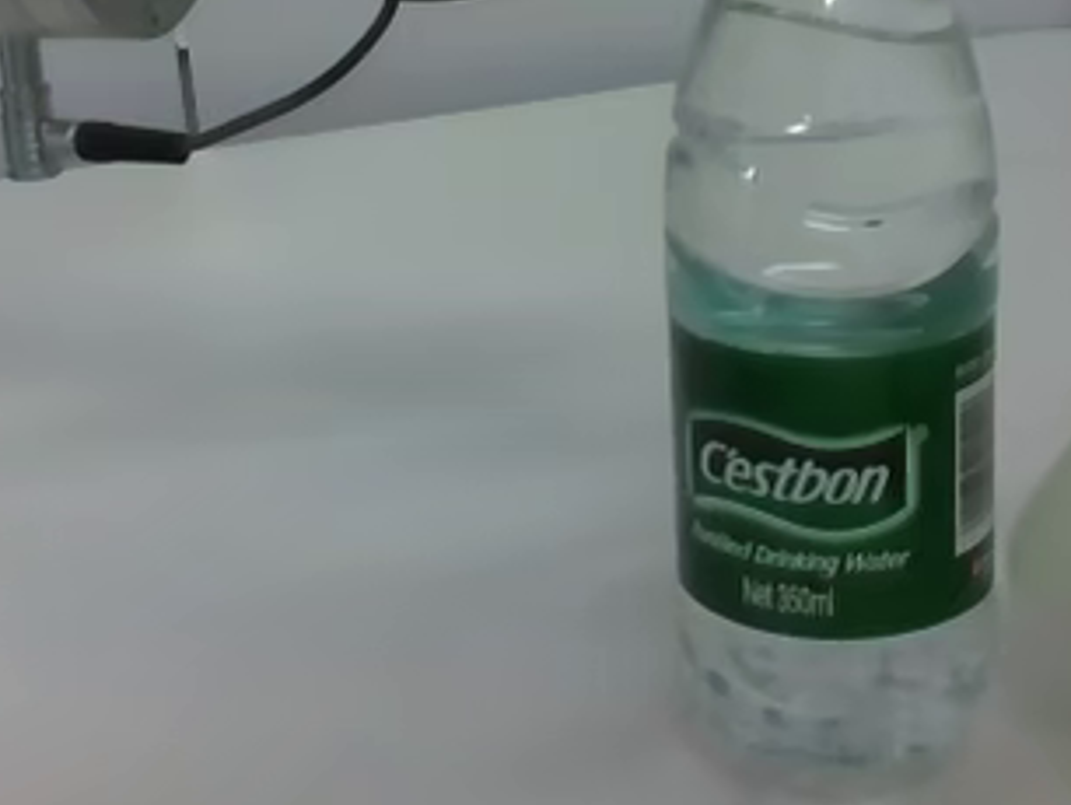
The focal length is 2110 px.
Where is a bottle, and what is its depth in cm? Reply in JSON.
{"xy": [831, 176], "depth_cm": 34.1}
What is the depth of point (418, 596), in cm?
48.6
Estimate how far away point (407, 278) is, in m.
0.65
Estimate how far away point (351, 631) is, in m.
0.47
